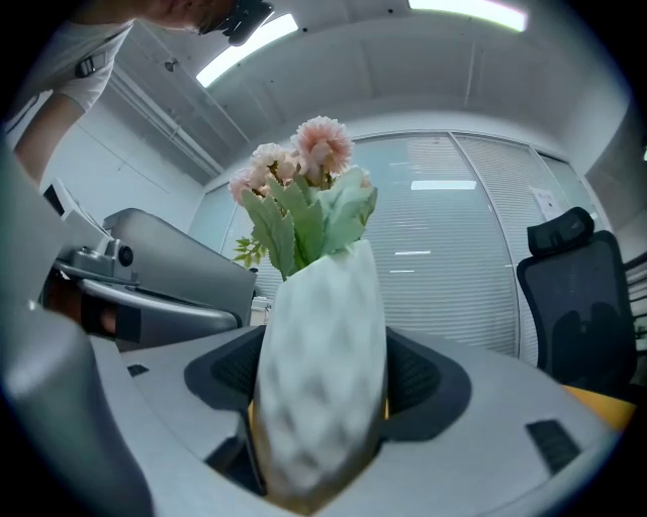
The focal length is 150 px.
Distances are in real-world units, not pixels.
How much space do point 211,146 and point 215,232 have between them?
2.03 metres

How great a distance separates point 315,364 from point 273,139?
254.0 centimetres

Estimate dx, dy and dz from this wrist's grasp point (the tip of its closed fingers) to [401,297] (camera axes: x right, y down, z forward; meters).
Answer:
(0.393, 0.162, 0.597)

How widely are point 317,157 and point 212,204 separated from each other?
2.29m

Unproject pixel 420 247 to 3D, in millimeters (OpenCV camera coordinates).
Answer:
(516, -36, 750)

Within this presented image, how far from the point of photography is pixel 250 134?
85.34 inches

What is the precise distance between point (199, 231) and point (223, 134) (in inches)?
71.68

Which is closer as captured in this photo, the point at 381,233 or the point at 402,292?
the point at 402,292

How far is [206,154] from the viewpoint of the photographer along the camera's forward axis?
1724 mm

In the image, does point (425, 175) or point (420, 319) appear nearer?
point (420, 319)

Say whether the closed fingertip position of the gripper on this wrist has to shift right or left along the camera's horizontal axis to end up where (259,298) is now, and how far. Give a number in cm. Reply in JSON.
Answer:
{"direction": "left", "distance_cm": 22.8}

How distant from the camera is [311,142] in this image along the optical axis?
11.2 centimetres

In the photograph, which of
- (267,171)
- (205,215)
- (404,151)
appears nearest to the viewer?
(267,171)

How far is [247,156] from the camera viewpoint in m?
1.90

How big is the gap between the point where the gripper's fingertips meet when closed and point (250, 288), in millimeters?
313

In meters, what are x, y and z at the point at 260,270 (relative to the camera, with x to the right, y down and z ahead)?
(-0.464, 0.112, 1.047)

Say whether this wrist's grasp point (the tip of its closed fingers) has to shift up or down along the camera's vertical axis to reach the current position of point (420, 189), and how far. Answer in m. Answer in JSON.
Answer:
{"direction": "up", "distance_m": 0.480}

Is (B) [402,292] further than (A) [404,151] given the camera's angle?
No

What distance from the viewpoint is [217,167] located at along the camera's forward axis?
77.09 inches

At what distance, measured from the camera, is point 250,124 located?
6.538 ft

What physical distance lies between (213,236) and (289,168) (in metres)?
1.75

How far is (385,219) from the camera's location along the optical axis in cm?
87.5

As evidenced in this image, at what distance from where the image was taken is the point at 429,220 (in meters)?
0.78

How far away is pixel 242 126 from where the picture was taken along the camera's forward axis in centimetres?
200.5

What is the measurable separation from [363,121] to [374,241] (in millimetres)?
1463

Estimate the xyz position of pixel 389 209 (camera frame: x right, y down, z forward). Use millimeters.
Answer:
(403, -281, 889)

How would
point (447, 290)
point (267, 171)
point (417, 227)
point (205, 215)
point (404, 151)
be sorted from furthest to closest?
point (205, 215), point (404, 151), point (417, 227), point (447, 290), point (267, 171)
